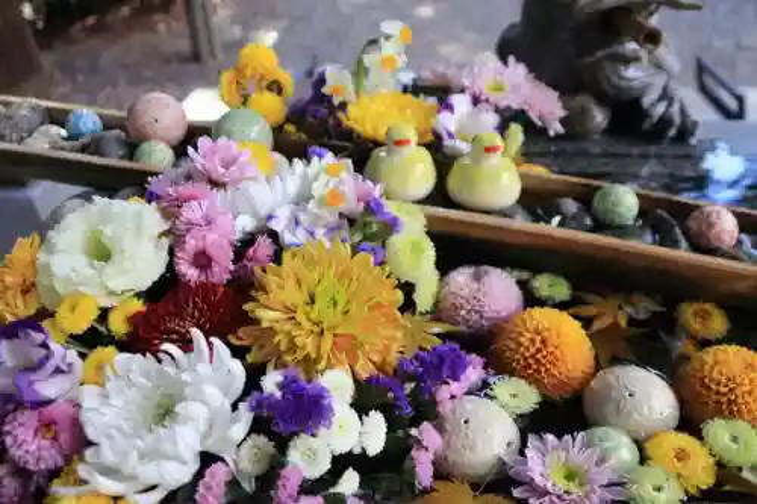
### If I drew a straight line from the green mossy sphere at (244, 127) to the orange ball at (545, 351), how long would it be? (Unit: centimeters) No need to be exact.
~29 cm

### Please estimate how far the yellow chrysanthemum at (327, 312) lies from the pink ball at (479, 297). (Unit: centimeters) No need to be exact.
I get 15 cm.

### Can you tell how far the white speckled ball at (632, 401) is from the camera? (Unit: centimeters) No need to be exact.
That's 77 cm.

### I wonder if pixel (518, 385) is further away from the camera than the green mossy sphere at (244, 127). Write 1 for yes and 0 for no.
0

